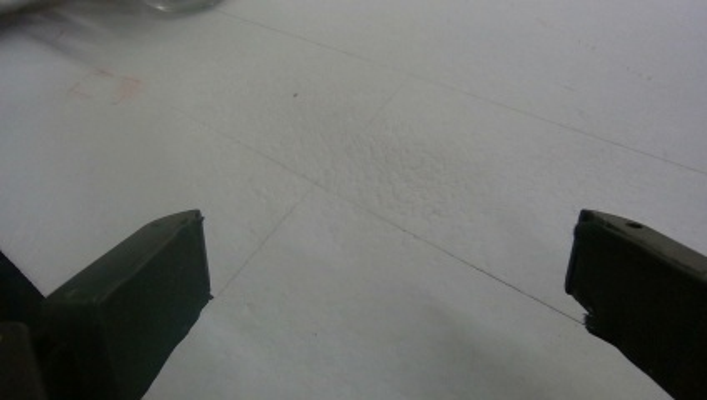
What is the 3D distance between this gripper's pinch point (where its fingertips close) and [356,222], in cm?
5.2

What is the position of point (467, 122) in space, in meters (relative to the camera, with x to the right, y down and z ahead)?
(0.061, -0.041, 0.191)

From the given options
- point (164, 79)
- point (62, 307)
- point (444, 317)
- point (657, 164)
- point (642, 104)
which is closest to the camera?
point (62, 307)

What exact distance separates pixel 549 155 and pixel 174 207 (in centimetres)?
18.5

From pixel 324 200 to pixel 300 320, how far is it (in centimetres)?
5.6

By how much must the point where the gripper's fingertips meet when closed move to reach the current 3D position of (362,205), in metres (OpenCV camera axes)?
(-0.004, -0.004, 0.056)

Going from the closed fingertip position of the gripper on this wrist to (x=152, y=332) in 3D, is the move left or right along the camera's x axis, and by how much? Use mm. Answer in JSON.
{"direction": "left", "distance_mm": 45}

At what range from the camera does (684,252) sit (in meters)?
0.069

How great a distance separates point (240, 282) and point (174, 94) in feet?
0.460

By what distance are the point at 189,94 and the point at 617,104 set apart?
24.4 centimetres

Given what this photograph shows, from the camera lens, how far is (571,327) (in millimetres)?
132

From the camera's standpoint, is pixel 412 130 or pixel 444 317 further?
pixel 412 130

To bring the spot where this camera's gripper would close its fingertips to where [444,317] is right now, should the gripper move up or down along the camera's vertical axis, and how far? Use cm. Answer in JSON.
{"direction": "down", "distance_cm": 3.9}

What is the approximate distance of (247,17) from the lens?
26.9 cm

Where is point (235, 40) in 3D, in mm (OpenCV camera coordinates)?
(-82, -111, 252)

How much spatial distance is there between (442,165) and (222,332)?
0.403ft

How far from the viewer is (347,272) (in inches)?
5.97

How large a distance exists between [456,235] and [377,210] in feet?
0.119

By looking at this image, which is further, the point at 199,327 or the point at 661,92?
the point at 661,92

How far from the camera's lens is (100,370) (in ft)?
0.179

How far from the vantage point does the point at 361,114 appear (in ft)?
0.661

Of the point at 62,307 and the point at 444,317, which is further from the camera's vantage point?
the point at 444,317

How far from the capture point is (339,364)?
133 millimetres

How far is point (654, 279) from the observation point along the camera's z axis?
2.73 inches

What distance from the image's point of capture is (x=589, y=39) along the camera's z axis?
0.220 meters

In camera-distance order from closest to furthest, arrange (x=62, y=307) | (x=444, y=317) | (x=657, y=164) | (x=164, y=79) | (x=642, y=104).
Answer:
(x=62, y=307), (x=444, y=317), (x=657, y=164), (x=642, y=104), (x=164, y=79)

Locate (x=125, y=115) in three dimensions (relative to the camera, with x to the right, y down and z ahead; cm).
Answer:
(-13.8, -5.1, 21.9)
